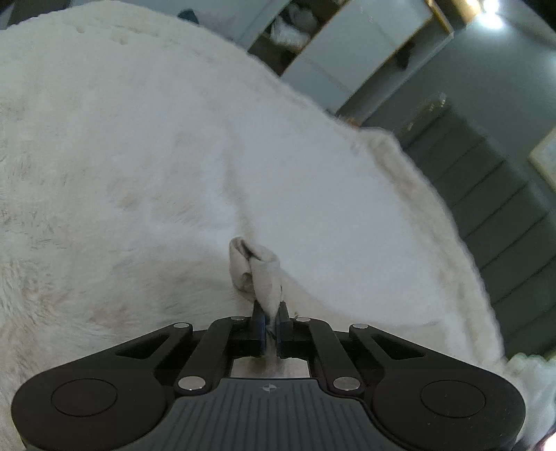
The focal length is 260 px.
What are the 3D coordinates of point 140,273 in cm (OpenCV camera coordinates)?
(-10.5, 2.2, 18.4)

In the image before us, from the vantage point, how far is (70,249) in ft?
0.499

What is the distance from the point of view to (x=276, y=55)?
1759 mm

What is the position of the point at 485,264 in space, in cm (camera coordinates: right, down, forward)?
(113.1, 10.3, 105.9)

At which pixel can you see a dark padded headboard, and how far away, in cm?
[487,194], 111.3 cm

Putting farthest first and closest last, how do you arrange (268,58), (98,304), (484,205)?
(268,58)
(484,205)
(98,304)

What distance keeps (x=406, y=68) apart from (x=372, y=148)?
56.24 inches

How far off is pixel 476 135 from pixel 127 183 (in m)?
1.880

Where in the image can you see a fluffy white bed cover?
(87, 173)

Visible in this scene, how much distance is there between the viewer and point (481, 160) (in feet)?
3.827

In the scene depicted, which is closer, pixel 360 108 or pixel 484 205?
pixel 484 205

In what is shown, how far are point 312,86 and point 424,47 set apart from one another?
1284 mm

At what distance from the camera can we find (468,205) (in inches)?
47.56

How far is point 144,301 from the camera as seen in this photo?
17.3cm

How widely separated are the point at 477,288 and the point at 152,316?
1228 mm

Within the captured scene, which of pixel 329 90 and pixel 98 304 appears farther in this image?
pixel 329 90

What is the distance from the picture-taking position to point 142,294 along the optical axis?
0.576ft

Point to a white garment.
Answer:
(330, 226)

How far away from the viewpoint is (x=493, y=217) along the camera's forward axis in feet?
3.478

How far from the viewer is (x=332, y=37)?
159.0cm
